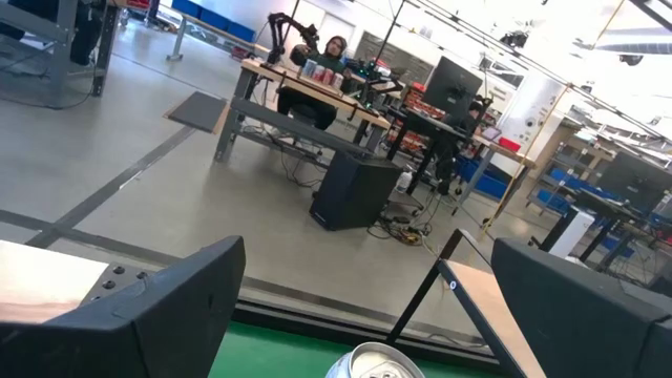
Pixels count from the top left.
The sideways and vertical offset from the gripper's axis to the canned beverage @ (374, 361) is 1.0 cm right and 10.3 cm down.
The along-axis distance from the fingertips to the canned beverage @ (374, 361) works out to 5.4 cm.
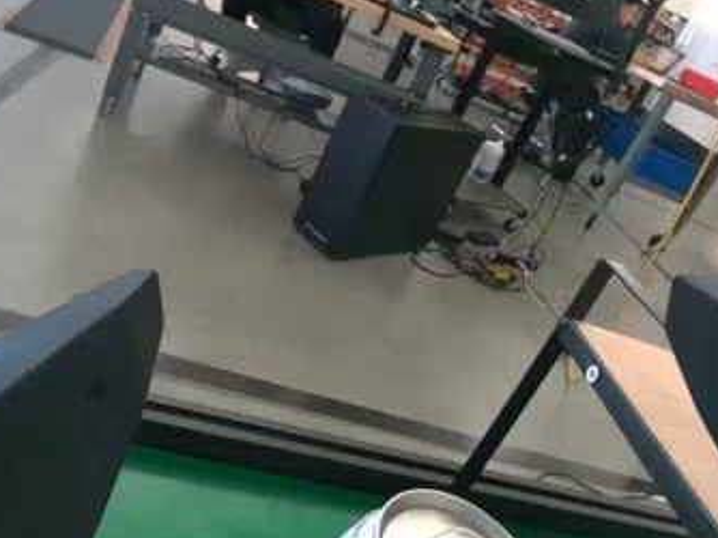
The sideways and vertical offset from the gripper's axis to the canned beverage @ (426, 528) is 2.7 cm right and 23.7 cm down.
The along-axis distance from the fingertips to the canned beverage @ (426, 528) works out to 18.1 cm.
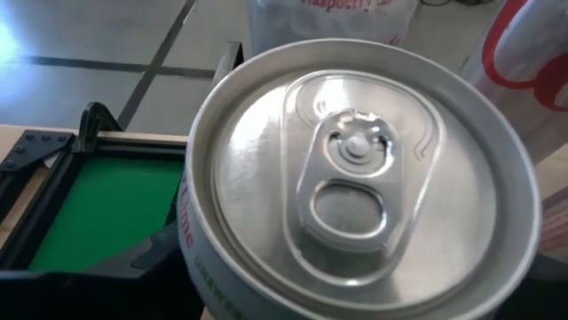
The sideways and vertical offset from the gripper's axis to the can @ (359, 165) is 0.8 cm right and 3.0 cm up.
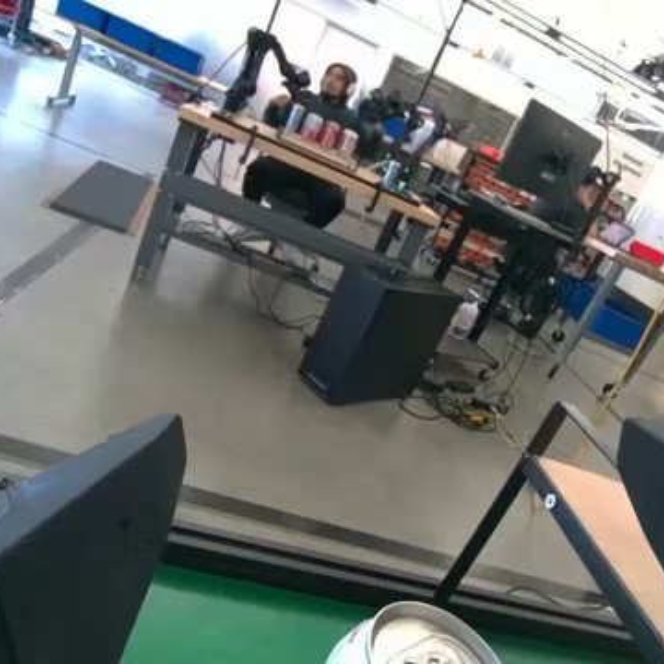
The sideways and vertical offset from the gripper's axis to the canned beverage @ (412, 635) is 2.7 cm right and 23.7 cm down.
